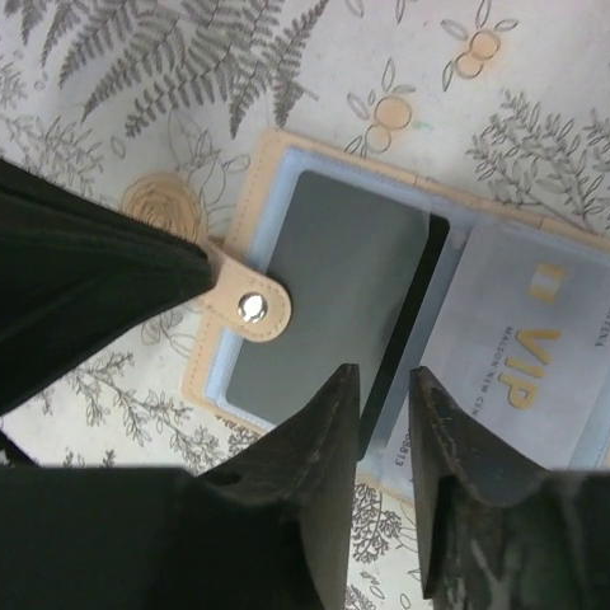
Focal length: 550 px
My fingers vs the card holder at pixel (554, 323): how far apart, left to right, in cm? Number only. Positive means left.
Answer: -5.3
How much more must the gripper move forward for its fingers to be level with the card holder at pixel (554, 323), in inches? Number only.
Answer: 0.9
